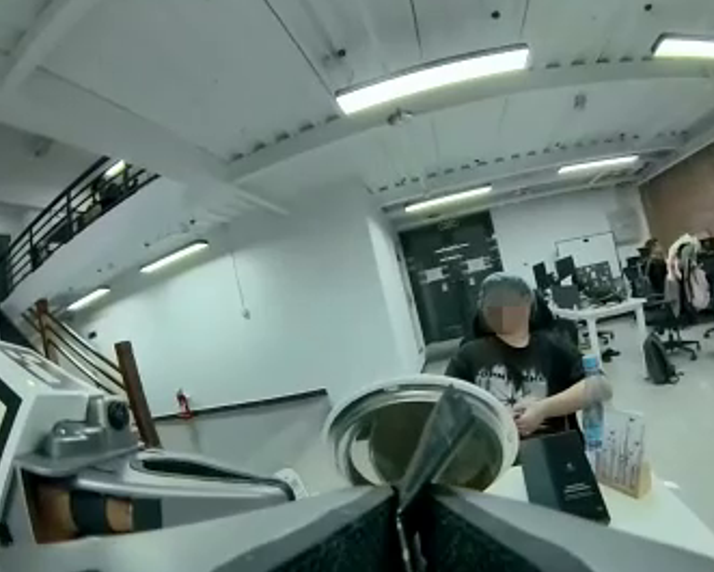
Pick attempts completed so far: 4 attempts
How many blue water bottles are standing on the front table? There is one blue water bottle on the front table.
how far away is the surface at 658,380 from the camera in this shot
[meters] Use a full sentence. The estimated depth of the surface at 658,380 from the camera is 1.99m.
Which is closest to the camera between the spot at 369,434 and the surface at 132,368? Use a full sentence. From the camera's viewpoint, the closer of the spot at 369,434 and the surface at 132,368 is the spot at 369,434.
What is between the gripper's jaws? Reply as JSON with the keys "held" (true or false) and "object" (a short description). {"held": true, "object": "thin, flat, dark grey piece"}
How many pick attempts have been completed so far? 4 attempts
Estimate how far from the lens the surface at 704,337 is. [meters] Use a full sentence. The estimated depth of the surface at 704,337 from the camera is 2.47m.
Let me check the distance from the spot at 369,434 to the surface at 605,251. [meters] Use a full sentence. The direct distance between the spot at 369,434 and the surface at 605,251 works out to 5.33m.
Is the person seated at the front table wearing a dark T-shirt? Yes, the seated person is wearing a dark T-shirt.
